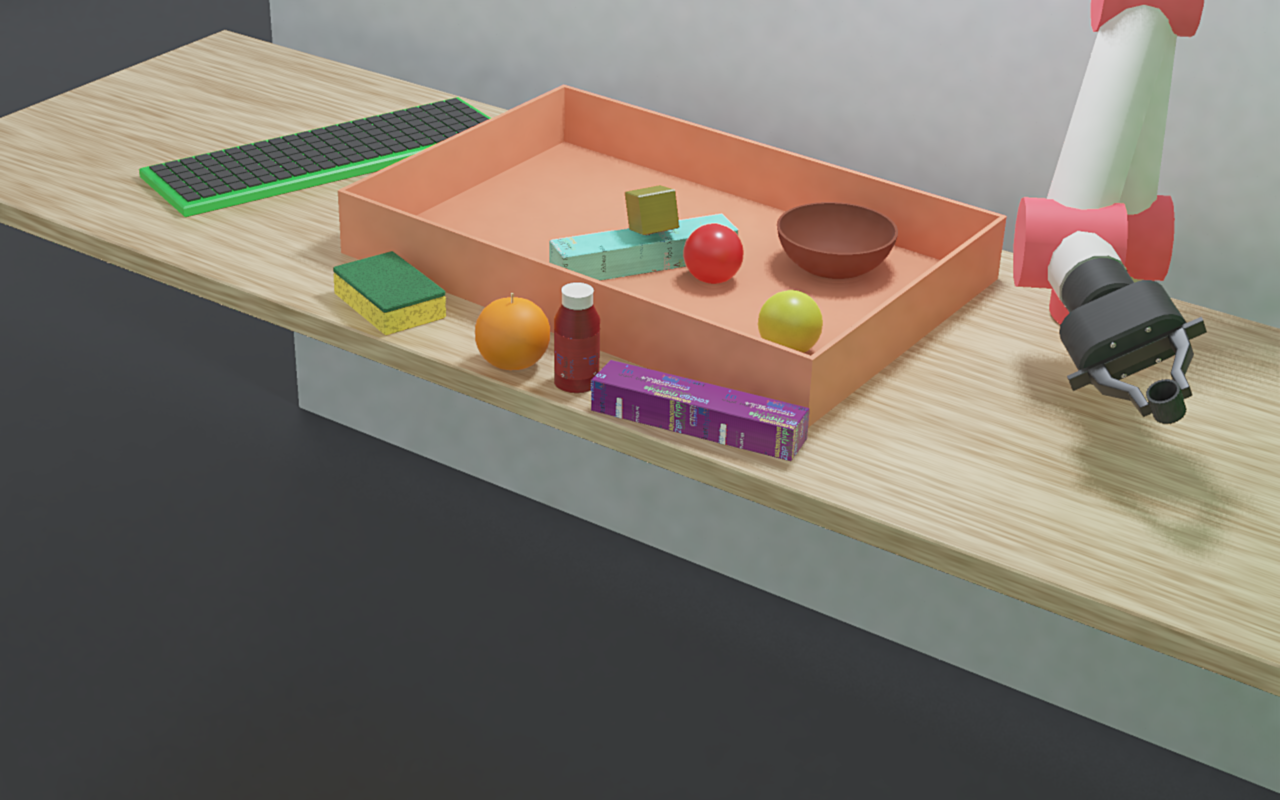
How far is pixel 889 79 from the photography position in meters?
2.30

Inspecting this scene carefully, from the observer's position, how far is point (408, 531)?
9.383 feet

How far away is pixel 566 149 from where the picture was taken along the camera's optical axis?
2395mm

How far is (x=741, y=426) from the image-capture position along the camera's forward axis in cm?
179.8

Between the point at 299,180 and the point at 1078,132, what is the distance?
905mm

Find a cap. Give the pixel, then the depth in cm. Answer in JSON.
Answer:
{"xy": [1166, 401], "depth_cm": 169.3}

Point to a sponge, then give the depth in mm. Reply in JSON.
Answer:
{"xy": [389, 292], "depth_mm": 1994}

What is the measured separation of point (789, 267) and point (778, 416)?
14.74 inches

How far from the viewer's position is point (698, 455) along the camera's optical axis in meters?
1.80

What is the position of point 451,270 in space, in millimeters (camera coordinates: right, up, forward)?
(-198, 136, 2047)

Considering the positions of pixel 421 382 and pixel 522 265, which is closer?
pixel 522 265

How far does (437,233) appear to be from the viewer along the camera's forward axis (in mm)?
2037

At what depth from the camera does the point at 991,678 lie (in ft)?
8.52

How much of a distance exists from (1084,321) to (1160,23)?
13.16 inches

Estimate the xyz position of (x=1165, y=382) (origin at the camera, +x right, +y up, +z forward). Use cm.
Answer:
(46.2, 1.5, 171.2)

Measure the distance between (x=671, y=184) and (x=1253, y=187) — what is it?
2.165 feet

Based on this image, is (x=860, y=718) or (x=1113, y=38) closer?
(x=1113, y=38)

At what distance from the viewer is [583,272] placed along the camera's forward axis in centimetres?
207.9

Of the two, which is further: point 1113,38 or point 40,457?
point 40,457
